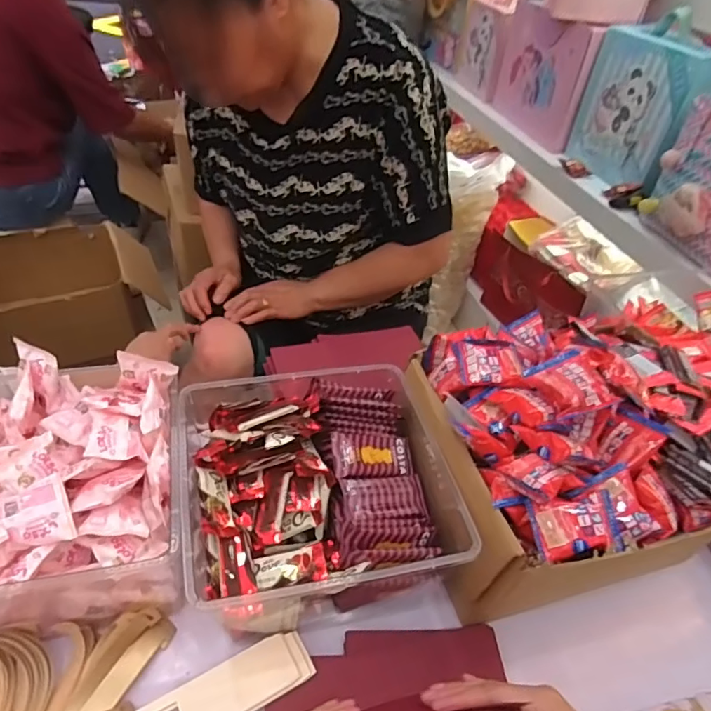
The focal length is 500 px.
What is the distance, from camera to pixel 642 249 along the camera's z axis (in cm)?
103.3

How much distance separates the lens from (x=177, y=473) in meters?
0.45

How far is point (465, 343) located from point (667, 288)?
0.68 metres

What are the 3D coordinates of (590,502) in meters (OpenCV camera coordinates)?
(0.200, 0.128, 0.429)

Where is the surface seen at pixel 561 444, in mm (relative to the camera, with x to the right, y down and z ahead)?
(171, 77, 422)

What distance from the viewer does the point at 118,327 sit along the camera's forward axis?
1.01m

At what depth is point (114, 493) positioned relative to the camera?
0.44 meters

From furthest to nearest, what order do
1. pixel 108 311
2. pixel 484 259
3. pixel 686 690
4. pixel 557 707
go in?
pixel 484 259 > pixel 108 311 > pixel 686 690 > pixel 557 707

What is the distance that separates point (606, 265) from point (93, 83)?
142.2 cm

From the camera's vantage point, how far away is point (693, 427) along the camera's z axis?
0.49 meters

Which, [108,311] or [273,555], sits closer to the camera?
[273,555]

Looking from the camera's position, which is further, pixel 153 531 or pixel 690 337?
pixel 690 337

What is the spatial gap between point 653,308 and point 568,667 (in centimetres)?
57.3

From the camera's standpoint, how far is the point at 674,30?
1067 millimetres

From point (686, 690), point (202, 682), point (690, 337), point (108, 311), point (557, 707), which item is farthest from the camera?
point (108, 311)

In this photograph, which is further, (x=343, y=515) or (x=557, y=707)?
(x=343, y=515)

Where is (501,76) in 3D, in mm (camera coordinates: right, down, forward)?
(396, -753, 1513)

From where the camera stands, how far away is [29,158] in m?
1.33

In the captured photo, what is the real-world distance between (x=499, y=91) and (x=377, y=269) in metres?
0.96

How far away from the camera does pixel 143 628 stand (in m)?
0.46

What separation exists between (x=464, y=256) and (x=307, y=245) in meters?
0.81

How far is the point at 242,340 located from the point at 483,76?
1214mm

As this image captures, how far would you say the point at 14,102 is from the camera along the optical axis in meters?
1.26
